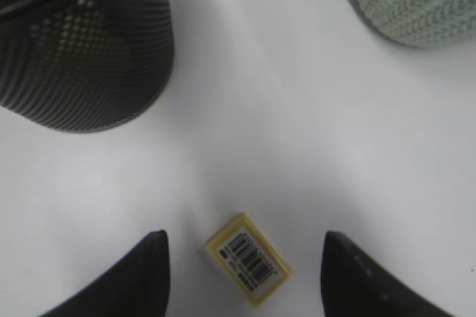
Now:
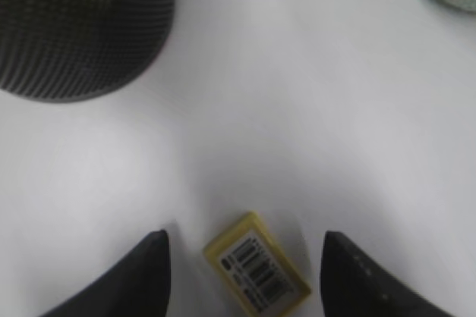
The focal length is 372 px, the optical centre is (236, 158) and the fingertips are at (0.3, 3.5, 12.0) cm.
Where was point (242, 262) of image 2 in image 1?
[236, 252]
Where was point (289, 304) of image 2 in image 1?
[274, 284]
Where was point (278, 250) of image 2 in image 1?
[265, 241]
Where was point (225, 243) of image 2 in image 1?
[222, 237]
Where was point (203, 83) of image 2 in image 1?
[201, 110]
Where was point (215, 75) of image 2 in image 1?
[210, 103]
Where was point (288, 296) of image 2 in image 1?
[273, 277]
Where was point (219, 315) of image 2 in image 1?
[218, 294]
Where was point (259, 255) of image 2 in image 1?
[249, 246]
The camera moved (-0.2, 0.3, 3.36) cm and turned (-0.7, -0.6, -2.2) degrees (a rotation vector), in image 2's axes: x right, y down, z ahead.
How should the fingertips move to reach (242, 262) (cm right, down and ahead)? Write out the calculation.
In image 1: (236, 252)
Lens distortion: small
Without the rotation = (236, 252) rotated by (0.7, 0.6, 2.2) degrees = (236, 247)
Disparity in y = 247 - 262 = -15 px
Pixels from centre = 247 - 158 = 89 px
Depth = (focal length * move down - pixels from centre * move ahead) / disparity = (372 * 0.3 - 89 * 3.36) / (-15) = (111.6 - 299.04) / (-15) = -187.44 / (-15) = 12.5 cm
Right of the camera = (x - centre x) * depth / focal length = (242 - 236) * 12.5 / 372 = 0.2 cm
Down from the camera = (y - centre y) * depth / focal length = (262 - 158) * 12.5 / 372 = 3.5 cm
From the fingertips = (right, down, depth) - fingertips = (0.2, 3.5, 12.5) - (0.3, 3.5, 12.0) = (-0.1, 0.0, 0.5) cm
Would the fingertips close on that exact spot? yes
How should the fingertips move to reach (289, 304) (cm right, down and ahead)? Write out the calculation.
In image 1: (274, 284)
Lens distortion: small
Without the rotation = (274, 284) rotated by (0.7, 0.6, 2.2) degrees = (273, 281)
Disparity in y = 281 - 304 = -23 px
Pixels from centre = 281 - 158 = 123 px
Depth = (focal length * move down - pixels from centre * move ahead) / disparity = (372 * 0.3 - 123 * 3.36) / (-23) = (111.6 - 413.28) / (-23) = -301.68 / (-23) = 13.1 cm
Right of the camera = (x - centre x) * depth / focal length = (289 - 236) * 13.1 / 372 = 1.9 cm
Down from the camera = (y - centre y) * depth / focal length = (304 - 158) * 13.1 / 372 = 5.1 cm
From the fingertips = (right, down, depth) - fingertips = (1.9, 5.1, 13.1) - (0.3, 3.5, 12.0) = (1.6, 1.6, 1.1) cm
Would the fingertips close on that exact spot? no
